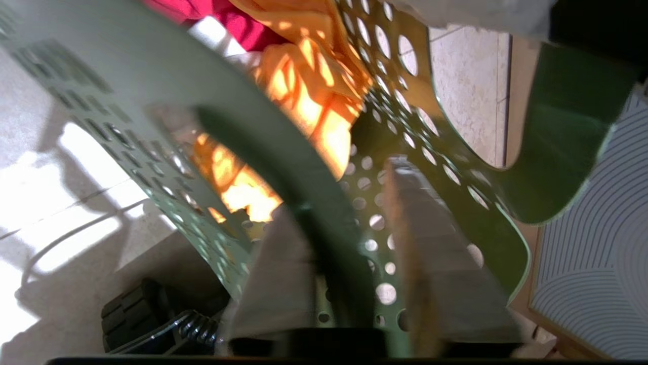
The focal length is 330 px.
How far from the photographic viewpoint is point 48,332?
0.42m

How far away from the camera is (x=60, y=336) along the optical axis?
42.7cm

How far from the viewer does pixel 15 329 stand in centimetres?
39.7

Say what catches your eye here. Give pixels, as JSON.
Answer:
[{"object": "clothes", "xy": [303, 96]}]

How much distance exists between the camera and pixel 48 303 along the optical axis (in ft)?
1.36

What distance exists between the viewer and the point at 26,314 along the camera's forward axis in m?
0.40
